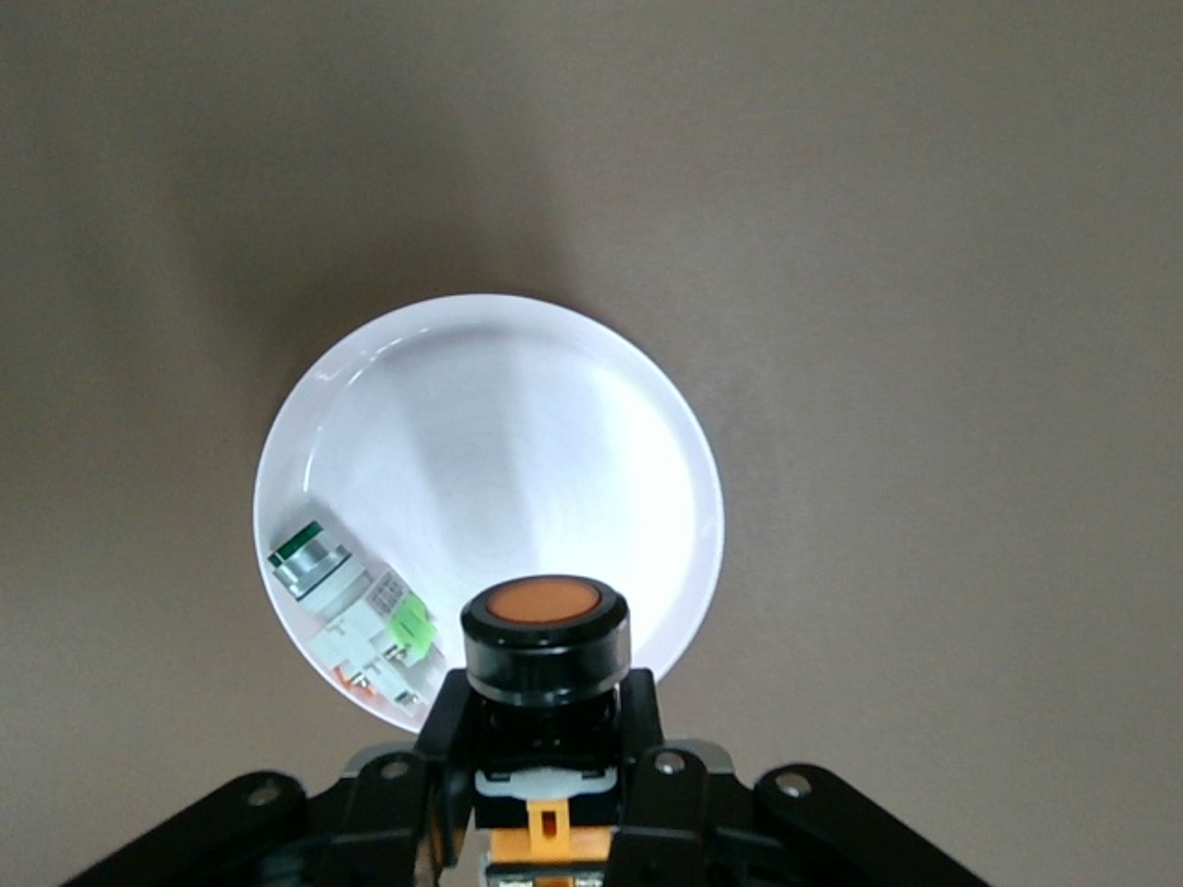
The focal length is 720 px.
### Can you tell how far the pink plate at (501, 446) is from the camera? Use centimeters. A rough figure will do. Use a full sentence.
Relative to the camera, the pink plate at (501, 446) sits at a depth of 29 cm.

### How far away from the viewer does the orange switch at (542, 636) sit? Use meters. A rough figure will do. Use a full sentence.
The camera sees the orange switch at (542, 636) at a depth of 0.13 m.

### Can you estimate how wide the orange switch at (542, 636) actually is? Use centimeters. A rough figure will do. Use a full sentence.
Measured across, the orange switch at (542, 636) comes to 3 cm.

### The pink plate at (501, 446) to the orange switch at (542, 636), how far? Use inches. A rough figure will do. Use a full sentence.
distance from the pink plate at (501, 446) to the orange switch at (542, 636) is roughly 6 in

